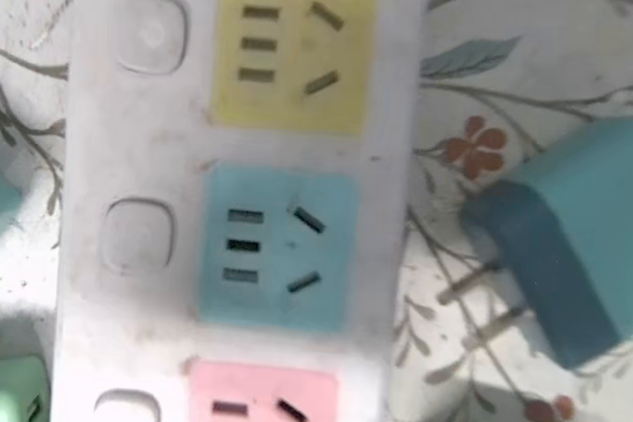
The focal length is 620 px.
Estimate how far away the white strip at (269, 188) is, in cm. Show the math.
True span ≈ 7.6 cm
Edges: (67, 177), (405, 197)
Span in pixels = √((405 - 67)² + (197 - 177)²) = 339 px
Distance = focal length · true span / span in pixels = 620 · 7.6 / 339 = 13.9 cm
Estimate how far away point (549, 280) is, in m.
0.142
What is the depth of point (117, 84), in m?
0.138
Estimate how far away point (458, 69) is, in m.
0.165
